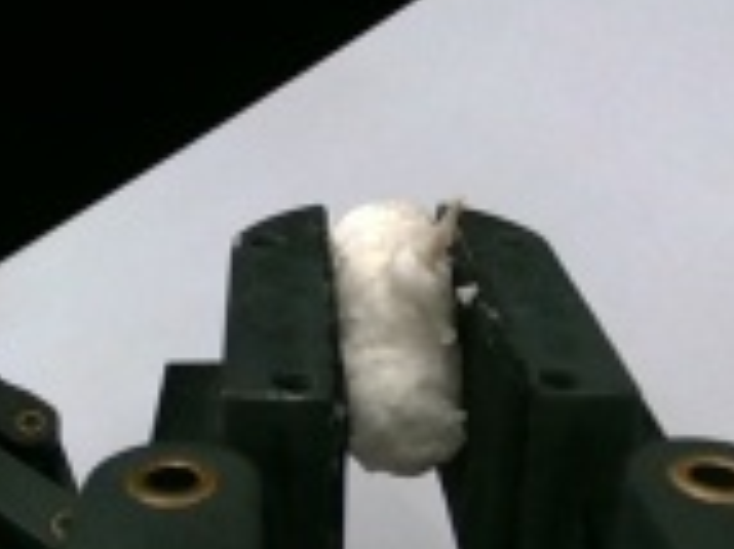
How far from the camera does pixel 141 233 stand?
448mm

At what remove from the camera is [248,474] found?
2.85 inches

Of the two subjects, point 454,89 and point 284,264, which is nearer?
point 284,264

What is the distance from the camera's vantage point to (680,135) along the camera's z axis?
0.338 m

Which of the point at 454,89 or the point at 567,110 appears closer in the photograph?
the point at 567,110

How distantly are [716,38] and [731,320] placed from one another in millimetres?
139

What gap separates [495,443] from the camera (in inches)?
3.36

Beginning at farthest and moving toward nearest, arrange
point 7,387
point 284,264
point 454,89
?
point 454,89 → point 7,387 → point 284,264

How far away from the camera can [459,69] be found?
0.439 meters

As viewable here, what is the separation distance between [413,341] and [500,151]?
28.7cm

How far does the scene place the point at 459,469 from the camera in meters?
0.095

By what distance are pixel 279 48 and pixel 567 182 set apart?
86.0cm

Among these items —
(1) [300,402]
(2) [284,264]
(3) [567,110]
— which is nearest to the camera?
(1) [300,402]

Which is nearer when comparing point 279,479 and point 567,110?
point 279,479

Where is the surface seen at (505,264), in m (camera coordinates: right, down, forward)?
(0.012, -0.001, 0.098)

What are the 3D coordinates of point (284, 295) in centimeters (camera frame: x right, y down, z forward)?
(-0.7, 0.2, 9.3)

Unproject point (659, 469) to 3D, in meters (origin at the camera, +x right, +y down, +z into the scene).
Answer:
(0.018, 0.012, 0.073)

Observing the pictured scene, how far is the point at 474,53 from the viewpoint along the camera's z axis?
443 mm

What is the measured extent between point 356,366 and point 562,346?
1.9 cm

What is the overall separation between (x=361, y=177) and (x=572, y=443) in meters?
0.328

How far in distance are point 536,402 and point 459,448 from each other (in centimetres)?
1.7

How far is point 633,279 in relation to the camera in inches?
11.64

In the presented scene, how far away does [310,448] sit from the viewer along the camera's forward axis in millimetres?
77
